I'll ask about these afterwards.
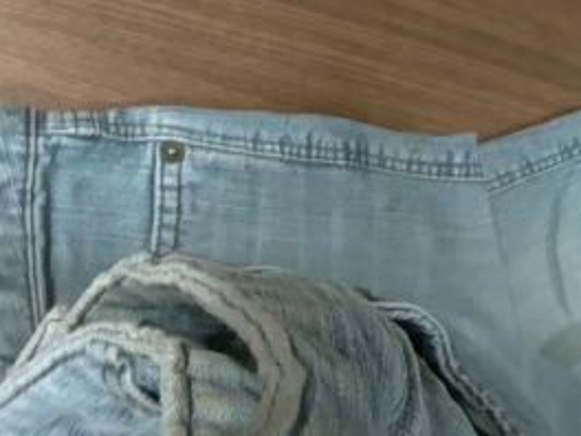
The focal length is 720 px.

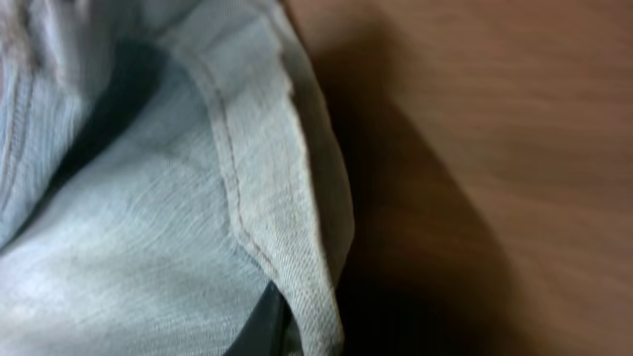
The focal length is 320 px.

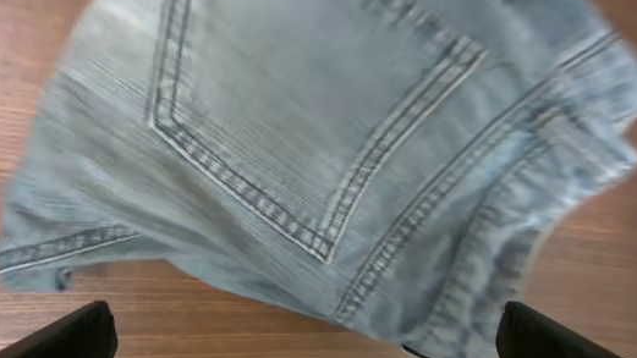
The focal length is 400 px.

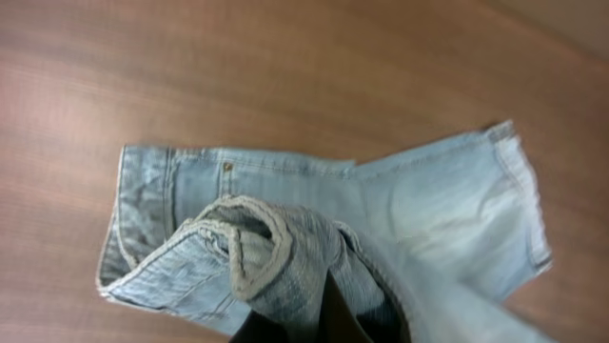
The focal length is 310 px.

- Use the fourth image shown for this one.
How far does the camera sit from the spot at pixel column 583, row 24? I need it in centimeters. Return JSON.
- {"result_cm": 40.8}
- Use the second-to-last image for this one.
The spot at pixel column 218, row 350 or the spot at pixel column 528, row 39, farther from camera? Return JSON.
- {"result": "spot at pixel column 218, row 350"}
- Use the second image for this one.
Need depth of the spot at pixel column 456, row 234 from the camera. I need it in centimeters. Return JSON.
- {"result_cm": 8.5}
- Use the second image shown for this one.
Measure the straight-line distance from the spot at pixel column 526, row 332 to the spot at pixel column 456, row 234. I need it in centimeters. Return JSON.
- {"result_cm": 2.7}
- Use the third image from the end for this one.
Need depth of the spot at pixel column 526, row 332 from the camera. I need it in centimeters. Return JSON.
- {"result_cm": 7.5}
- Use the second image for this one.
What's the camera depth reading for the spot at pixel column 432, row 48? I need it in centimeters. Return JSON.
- {"result_cm": 9.0}
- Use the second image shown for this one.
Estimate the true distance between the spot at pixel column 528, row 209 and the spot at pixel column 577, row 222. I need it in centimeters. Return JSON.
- {"result_cm": 0.9}
